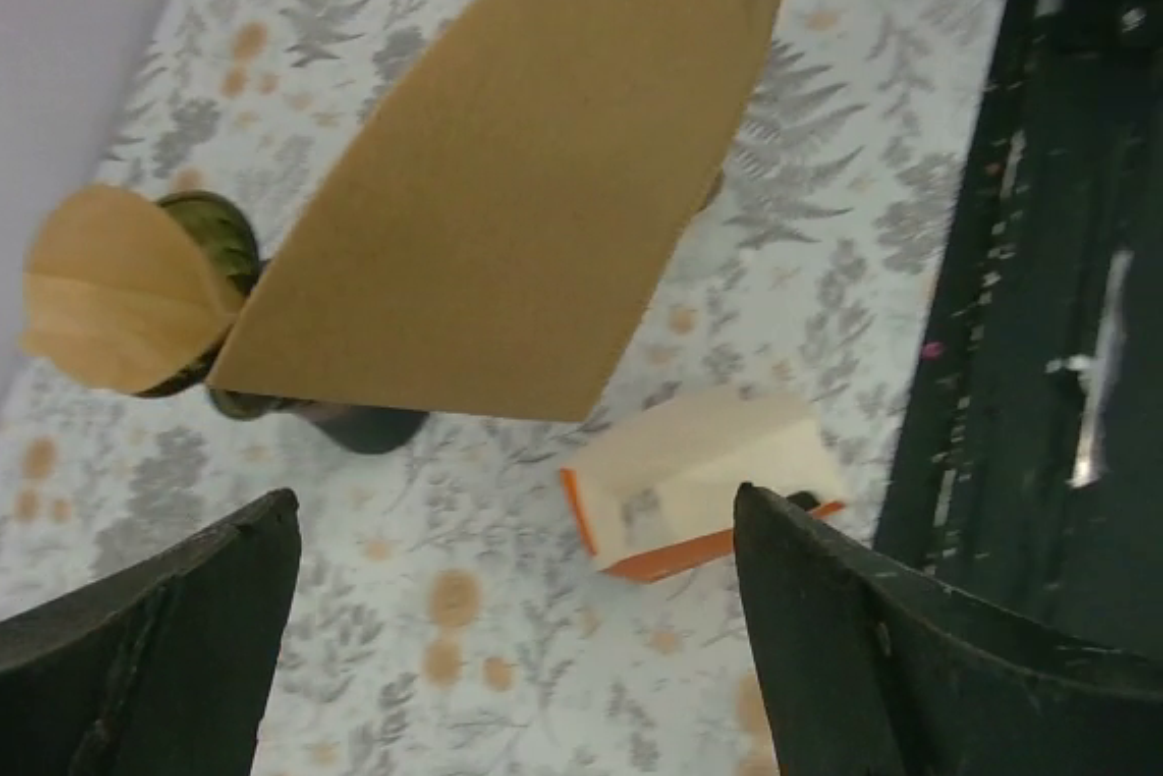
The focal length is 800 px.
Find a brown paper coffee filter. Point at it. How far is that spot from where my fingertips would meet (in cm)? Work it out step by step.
Where the fingertips would meet: at (512, 513), depth ≈ 14.9 cm
Brown paper coffee filter: at (129, 302), depth ≈ 40.3 cm
Forward = object depth - fingertip depth = 40.3 - 14.9 = 25.4 cm
Right of the fingertips ≈ -19.8 cm
Down from the fingertips ≈ -7.3 cm
Straight-line distance = √(forward² + right² + down²) = √(25.4² + (-19.8)² + (-7.3)²) = 33.0 cm
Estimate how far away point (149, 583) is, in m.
0.098
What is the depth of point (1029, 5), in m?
0.485
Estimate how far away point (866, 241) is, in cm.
48.4
